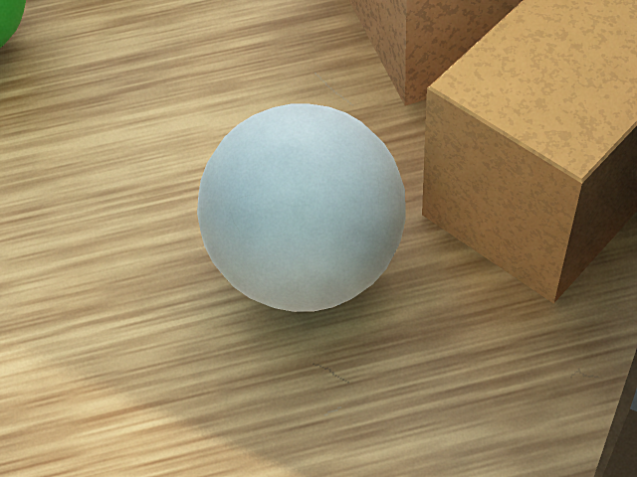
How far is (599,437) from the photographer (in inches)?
13.61

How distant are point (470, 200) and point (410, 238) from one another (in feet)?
0.109

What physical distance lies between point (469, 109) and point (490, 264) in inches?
2.76

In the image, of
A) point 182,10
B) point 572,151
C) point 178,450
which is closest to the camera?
point 572,151

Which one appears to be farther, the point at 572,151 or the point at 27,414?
the point at 27,414

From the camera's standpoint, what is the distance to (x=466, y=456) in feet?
1.130

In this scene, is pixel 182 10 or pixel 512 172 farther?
pixel 182 10

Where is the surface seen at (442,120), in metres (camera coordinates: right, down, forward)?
(0.038, -0.036, 0.346)

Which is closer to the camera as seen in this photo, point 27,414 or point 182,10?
point 27,414

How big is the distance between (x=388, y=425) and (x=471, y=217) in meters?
0.075

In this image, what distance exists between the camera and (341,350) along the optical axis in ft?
1.206

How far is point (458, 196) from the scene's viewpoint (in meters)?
0.369

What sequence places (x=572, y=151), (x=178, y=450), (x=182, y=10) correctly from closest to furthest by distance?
(x=572, y=151), (x=178, y=450), (x=182, y=10)

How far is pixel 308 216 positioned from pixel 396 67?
113 mm

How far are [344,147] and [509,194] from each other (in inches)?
2.14

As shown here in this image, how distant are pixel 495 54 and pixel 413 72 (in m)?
0.068

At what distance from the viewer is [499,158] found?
338mm

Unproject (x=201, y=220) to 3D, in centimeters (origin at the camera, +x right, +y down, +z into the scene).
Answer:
(-3.6, -0.6, 34.8)

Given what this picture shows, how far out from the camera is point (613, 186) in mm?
346

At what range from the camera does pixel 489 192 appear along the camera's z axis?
0.354 m

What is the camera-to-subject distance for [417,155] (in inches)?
16.18

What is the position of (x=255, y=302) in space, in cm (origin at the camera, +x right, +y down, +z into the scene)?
(-2.1, 2.2, 38.0)

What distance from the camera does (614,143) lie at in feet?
1.060
